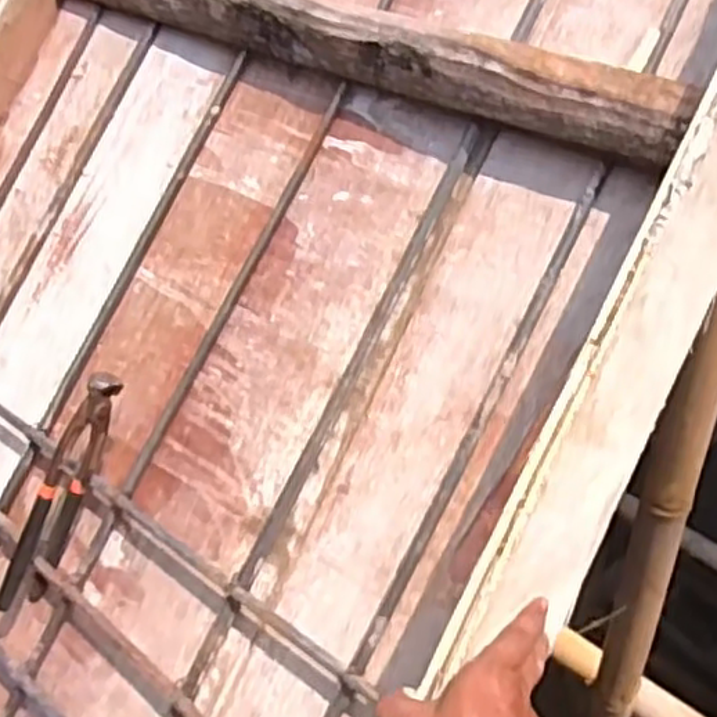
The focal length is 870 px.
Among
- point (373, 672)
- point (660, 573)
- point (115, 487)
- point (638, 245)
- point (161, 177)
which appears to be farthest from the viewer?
point (660, 573)

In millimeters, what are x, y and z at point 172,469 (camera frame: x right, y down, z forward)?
(-161, 96, 788)

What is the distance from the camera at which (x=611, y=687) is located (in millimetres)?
1656

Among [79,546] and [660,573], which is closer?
[79,546]

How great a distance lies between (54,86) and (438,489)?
0.690 m

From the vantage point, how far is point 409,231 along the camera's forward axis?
2.377ft

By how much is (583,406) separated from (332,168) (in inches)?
14.83

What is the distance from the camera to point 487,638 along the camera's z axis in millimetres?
514

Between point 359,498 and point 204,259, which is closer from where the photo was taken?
point 359,498

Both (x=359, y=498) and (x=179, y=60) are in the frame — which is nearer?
(x=359, y=498)

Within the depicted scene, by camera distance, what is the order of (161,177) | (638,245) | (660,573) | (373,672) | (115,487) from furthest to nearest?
(660,573) → (161,177) → (115,487) → (373,672) → (638,245)

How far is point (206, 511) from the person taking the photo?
2.509 feet

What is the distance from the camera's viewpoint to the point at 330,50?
0.783 meters

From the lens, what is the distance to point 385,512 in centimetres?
67.7

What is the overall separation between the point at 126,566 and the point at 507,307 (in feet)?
1.335

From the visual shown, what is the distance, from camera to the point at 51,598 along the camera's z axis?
2.752 ft

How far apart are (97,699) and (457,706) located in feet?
1.408

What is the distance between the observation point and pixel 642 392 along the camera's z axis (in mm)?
576

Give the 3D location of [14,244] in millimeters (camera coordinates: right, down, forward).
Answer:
(-375, -126, 984)

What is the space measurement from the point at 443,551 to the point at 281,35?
0.497 meters

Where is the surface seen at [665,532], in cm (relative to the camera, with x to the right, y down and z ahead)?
(47.7, 27.0, 134.9)

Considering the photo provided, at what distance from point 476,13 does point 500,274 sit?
0.255 m

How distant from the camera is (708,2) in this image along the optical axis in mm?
633
